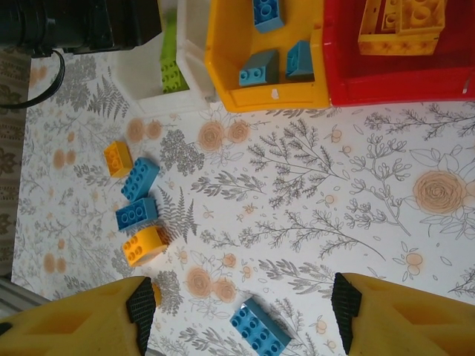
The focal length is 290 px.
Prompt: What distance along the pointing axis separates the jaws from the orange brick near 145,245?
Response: Approx. 241 mm.

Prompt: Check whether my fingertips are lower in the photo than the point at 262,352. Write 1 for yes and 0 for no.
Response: 0.

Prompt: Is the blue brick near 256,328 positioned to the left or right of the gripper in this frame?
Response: That's right.

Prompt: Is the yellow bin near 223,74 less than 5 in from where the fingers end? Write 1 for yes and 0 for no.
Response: 0

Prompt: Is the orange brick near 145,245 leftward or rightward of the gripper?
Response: left

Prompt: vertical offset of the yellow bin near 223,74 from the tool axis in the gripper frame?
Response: Shift 41 mm up.

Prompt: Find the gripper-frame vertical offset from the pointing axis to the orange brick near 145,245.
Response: Move 171 mm down.

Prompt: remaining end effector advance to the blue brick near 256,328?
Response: Close to 149 mm.

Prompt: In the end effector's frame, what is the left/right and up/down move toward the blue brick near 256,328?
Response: It's 19 mm right and 214 mm down in the gripper's frame.

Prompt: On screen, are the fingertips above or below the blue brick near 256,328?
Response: In the image, the fingertips are above the blue brick near 256,328.

